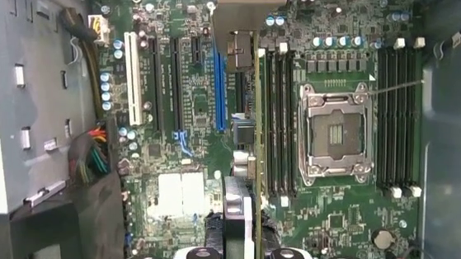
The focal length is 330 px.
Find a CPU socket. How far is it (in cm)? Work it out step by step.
Position in the image: (335, 121)
Edge pixels: (334, 93), (335, 176)
Size in pixels = √((335 - 334)² + (176 - 93)²) = 83 px
Physical size ≈ 8.3 cm
Distance from the camera = focal length × physical size / size in pixels = 330 × 8.3 / 83 = 33.0 cm
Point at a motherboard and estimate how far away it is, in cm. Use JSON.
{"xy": [338, 51], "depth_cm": 32.0}
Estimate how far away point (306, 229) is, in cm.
33.9
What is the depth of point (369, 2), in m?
0.317
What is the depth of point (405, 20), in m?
0.315
